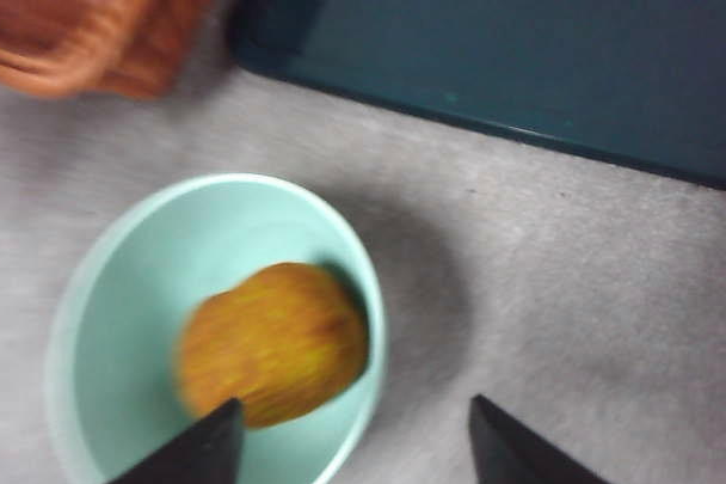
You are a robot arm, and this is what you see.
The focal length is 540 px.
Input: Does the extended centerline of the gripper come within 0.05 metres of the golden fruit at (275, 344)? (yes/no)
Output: yes
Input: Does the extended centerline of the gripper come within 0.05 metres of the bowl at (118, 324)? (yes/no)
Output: no
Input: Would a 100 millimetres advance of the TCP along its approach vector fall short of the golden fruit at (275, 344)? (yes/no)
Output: no
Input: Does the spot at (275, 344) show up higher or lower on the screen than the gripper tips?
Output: The spot at (275, 344) is higher in the picture.
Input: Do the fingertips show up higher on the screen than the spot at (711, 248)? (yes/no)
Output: No.
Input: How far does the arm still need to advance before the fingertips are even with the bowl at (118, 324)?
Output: Still 8.2 centimetres.
